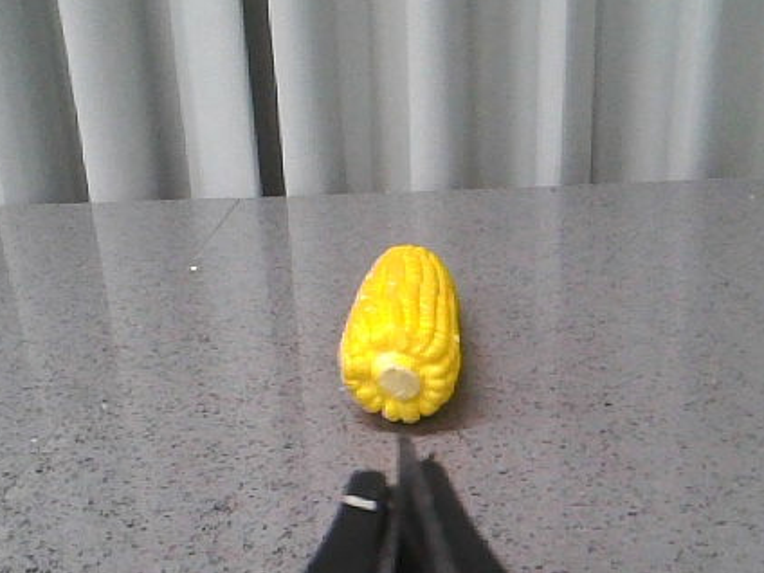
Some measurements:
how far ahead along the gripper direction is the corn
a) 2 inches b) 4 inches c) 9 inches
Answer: c
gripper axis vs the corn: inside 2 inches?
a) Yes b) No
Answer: b
